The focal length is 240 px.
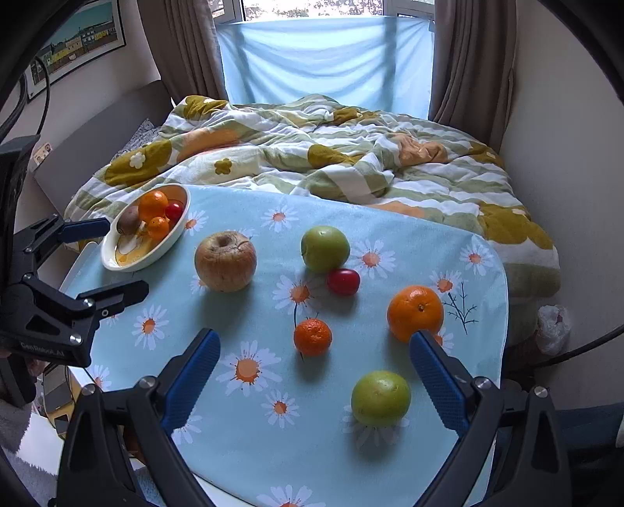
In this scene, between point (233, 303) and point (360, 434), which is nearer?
point (360, 434)

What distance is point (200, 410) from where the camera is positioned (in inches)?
7.80

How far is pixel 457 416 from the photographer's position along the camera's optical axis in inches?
2.34

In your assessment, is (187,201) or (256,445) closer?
(256,445)

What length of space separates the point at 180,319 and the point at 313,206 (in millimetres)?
248

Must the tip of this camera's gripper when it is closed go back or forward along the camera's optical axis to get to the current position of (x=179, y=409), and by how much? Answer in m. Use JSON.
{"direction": "back", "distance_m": 0.064}

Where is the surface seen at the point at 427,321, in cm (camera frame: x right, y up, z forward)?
(10.5, -5.1, 19.8)

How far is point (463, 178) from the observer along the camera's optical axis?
26.58 inches

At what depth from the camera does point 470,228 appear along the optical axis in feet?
1.57

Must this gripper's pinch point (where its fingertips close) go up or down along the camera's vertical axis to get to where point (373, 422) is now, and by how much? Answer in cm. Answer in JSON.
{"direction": "down", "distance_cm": 9.0}

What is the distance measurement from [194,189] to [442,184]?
71.6cm

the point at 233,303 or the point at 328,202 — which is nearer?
the point at 233,303

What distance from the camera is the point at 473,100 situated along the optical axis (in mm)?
879

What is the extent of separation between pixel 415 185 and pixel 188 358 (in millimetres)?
763

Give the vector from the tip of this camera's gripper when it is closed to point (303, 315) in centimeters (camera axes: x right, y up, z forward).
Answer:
(-1.1, -1.8, 12.9)

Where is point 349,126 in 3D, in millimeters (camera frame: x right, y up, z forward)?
(165, 625, 935)

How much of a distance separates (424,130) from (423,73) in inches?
20.69

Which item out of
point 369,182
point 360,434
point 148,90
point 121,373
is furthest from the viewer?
point 148,90

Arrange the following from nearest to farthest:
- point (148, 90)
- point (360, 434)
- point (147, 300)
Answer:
point (360, 434), point (147, 300), point (148, 90)

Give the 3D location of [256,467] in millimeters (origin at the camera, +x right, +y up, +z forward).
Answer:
(-54, -192, 163)

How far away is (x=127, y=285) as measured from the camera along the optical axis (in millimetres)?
93

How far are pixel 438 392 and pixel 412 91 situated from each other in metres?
1.59

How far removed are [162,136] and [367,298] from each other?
3.928ft

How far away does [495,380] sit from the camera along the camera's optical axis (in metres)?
0.15

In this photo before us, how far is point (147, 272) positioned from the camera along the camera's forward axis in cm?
30.8

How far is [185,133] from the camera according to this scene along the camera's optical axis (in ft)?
2.81

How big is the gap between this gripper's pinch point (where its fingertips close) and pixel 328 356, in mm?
115
